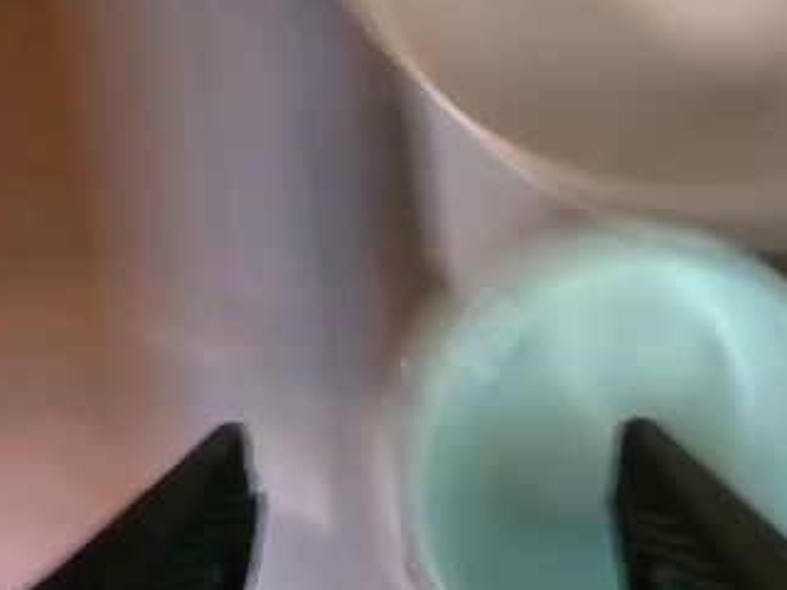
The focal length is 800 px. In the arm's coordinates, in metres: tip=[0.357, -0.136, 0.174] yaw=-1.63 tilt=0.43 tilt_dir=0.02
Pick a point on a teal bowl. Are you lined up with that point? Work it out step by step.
Teal bowl: pixel (640, 323)
Going straight down, the gripper lands at: (457, 266)
Offset right in the image ≈ 0.051 m
Offset up in the image ≈ -0.008 m
Image right, in the arm's axes = (cos(yaw), sin(yaw)) = (cos(-1.63), sin(-1.63)) = (-0.059, -0.998)
Image up, in the arm's axes = (-sin(yaw), cos(yaw)) = (0.998, -0.059)
Move = offset right × image right + offset up × image up = 0.051 × (-0.059, -0.998) + (-0.008) × (0.998, -0.059) = (-0.011, -0.050) m
Goal = tip + move = (0.357, -0.136) + (-0.011, -0.050) = (0.346, -0.186) m
Length of the move = √((-0.011)² + (-0.050)²) = 0.051 m
Lined up (within 0.02 m)? 0.051 ≥ 0.02, so no
